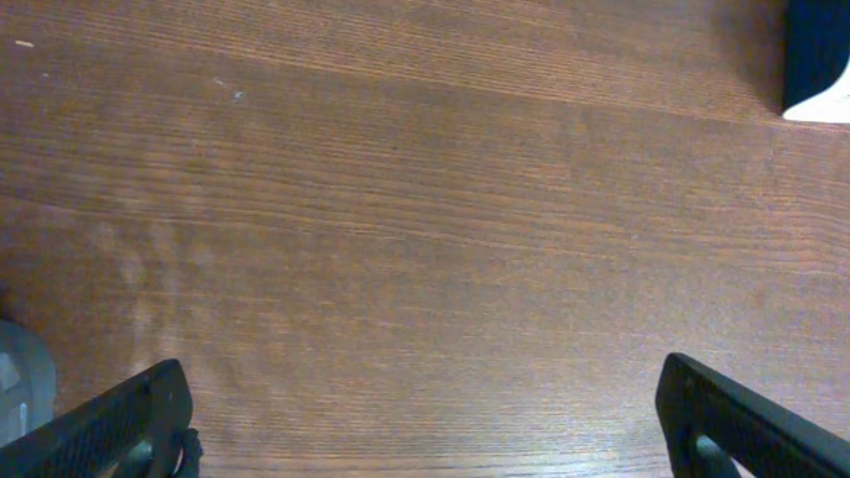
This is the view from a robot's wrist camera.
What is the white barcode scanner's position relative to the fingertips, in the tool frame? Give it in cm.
26.1 right, 4.7 up, 24.8 forward
